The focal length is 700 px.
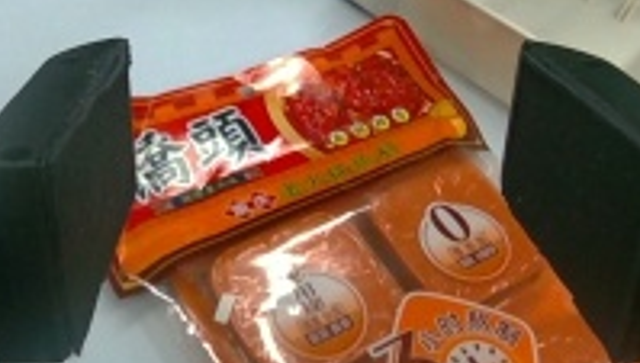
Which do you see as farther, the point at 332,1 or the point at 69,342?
the point at 332,1

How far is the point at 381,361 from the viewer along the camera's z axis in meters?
0.24

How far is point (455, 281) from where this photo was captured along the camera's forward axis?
0.27 meters

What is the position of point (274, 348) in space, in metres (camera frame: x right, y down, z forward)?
(-0.016, 0.056, 0.241)

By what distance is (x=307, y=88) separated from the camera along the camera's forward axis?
1.094 feet

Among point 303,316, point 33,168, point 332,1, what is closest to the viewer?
point 33,168

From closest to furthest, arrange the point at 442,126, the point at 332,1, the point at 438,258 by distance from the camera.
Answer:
the point at 438,258, the point at 442,126, the point at 332,1

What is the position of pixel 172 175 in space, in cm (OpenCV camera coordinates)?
(-6.2, -0.3, 29.0)

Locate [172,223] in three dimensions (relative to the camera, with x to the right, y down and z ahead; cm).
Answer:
(-5.8, 1.6, 27.4)

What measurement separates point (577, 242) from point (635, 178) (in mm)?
15

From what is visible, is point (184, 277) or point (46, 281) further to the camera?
point (184, 277)

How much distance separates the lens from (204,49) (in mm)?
356

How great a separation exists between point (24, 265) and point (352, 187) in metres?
0.22

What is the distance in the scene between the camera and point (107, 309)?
0.853 feet

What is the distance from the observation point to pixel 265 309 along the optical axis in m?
0.25

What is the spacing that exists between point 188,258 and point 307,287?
0.151 ft

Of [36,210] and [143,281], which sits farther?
[143,281]

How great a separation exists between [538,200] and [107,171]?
59 millimetres

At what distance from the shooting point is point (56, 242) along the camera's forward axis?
0.08 metres

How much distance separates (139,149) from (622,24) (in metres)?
0.29

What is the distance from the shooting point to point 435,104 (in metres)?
0.34

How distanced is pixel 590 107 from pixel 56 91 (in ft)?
0.22

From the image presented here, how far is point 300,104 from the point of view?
1.071 feet
